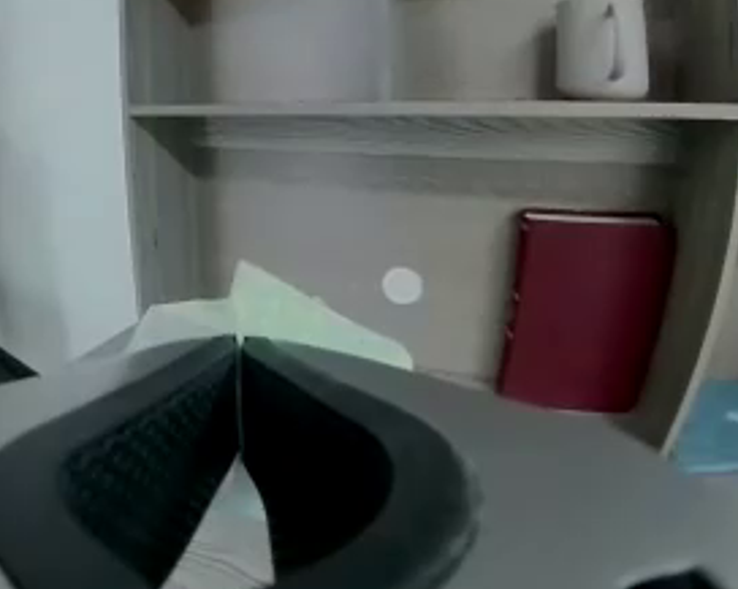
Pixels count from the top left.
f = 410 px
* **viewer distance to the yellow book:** Not in this picture
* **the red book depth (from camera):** 46.0 centimetres
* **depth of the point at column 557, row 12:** 32.9 centimetres
